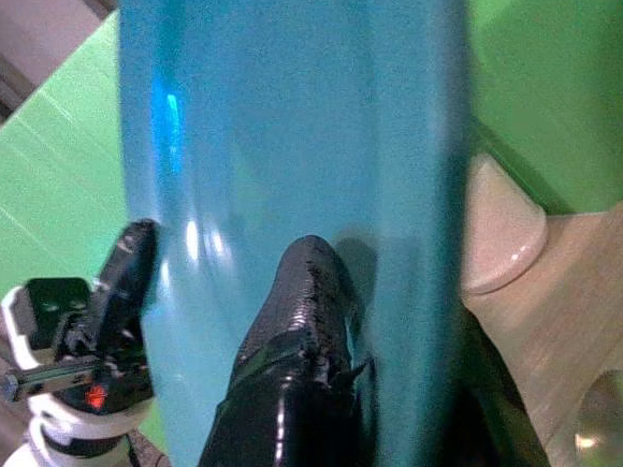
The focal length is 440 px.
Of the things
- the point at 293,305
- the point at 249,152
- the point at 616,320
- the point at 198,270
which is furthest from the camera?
the point at 616,320

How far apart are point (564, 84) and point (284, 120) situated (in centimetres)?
25.5

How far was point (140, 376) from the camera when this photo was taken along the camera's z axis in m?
0.24

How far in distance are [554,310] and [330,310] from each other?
1.103 feet

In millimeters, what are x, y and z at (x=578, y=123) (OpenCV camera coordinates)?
(195, -80, 309)

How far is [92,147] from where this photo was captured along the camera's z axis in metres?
0.53

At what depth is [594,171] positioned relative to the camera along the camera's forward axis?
336 mm

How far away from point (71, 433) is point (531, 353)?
1.018 ft

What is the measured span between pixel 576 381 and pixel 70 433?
0.31 m

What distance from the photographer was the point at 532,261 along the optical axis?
396mm

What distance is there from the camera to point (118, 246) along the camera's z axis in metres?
0.23

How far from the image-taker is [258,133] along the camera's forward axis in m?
0.14

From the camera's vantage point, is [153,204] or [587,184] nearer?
[153,204]

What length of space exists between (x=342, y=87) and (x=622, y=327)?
286 millimetres

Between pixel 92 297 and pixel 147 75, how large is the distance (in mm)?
119

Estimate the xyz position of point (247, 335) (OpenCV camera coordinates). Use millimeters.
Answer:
(-11, 17, 74)

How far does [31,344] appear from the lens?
0.27 m

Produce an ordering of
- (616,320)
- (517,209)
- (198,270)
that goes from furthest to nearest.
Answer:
(517,209) → (616,320) → (198,270)

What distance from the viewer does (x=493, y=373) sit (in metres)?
0.07

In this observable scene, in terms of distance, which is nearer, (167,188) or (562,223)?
(167,188)

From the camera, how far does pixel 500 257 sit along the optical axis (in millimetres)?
392

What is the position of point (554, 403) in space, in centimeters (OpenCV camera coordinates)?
(15.9, 11.1, 28.1)

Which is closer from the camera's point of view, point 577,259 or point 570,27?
point 570,27
